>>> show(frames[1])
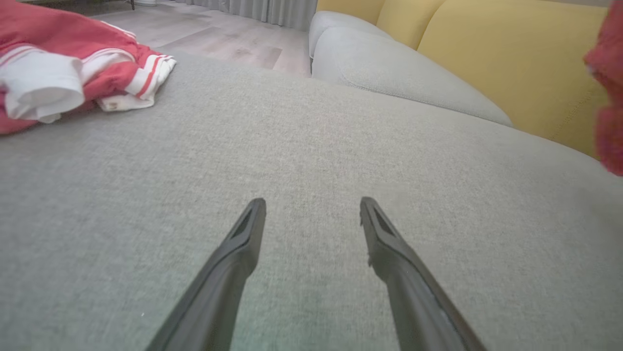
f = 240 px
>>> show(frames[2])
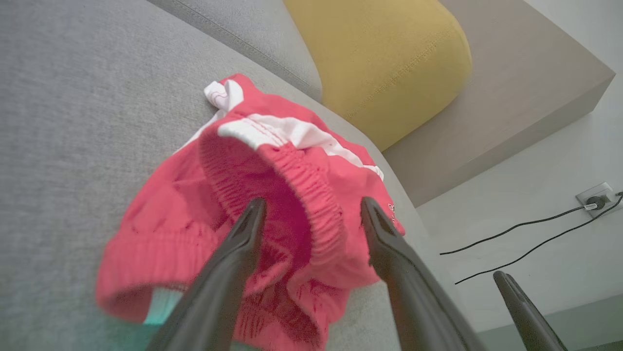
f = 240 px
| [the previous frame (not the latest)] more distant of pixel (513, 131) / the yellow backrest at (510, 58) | The yellow backrest at (510, 58). |
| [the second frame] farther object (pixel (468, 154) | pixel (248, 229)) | Pixel (468, 154). |
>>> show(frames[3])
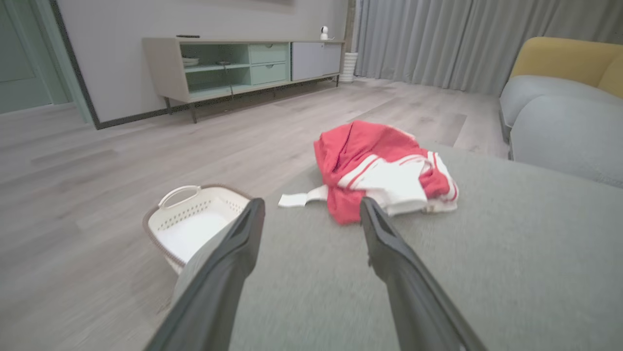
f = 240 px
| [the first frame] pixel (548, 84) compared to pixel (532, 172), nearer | Pixel (532, 172). |
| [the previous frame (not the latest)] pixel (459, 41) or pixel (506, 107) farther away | Pixel (506, 107). |
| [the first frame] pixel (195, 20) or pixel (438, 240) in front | Pixel (438, 240). |
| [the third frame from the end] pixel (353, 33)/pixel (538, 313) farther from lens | Pixel (353, 33). |
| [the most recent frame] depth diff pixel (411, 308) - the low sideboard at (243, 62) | -173 cm. |
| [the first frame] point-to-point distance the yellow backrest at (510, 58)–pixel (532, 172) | 76 cm. |
